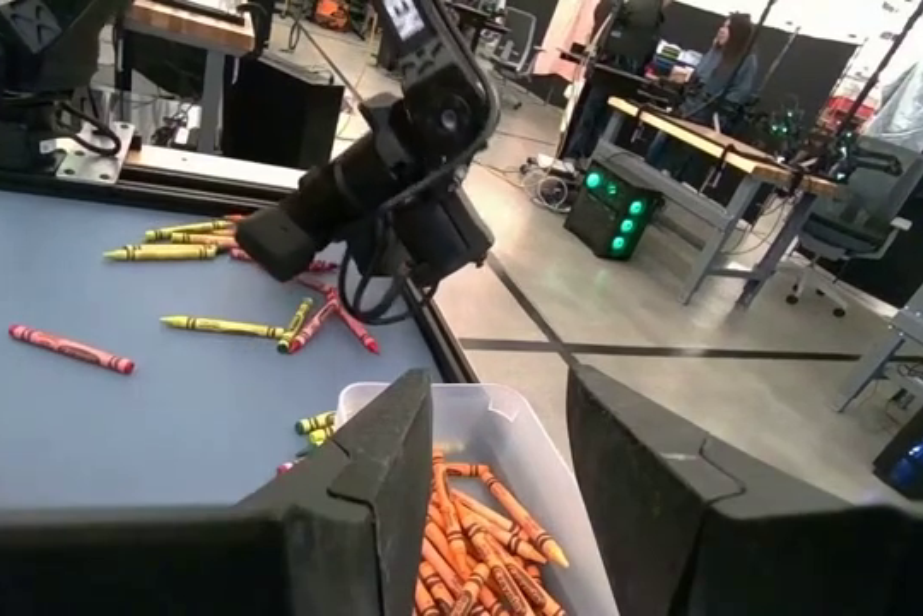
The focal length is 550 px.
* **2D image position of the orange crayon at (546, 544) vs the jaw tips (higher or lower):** Lower
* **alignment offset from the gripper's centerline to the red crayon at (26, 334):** Left by 29.1 cm, down by 9.4 cm
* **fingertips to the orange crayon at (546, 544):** Right by 4.8 cm, down by 18.7 cm, forward by 15.2 cm
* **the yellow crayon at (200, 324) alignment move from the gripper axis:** Left by 20.1 cm, down by 11.2 cm
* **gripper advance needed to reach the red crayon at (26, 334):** 23.8 cm
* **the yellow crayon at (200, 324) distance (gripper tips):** 37.8 cm
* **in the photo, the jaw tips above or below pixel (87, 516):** Above
